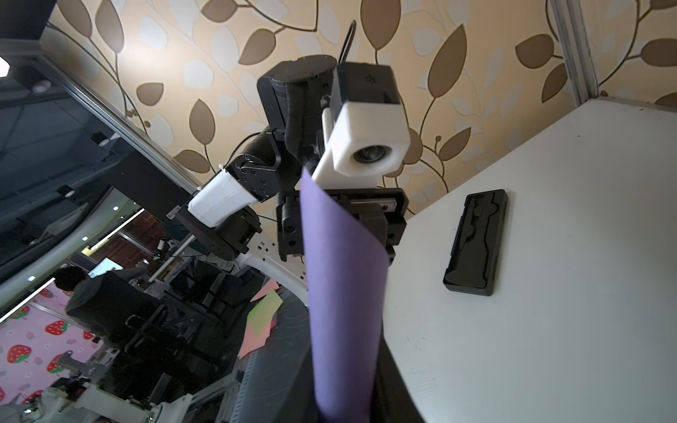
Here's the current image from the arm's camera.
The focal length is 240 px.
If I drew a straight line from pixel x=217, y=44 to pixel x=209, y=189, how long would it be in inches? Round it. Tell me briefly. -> Best guess: 18in.
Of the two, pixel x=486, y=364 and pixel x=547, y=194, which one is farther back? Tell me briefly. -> Pixel x=547, y=194.
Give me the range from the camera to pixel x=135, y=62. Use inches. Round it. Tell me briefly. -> The camera is 24in from pixel x=135, y=62.
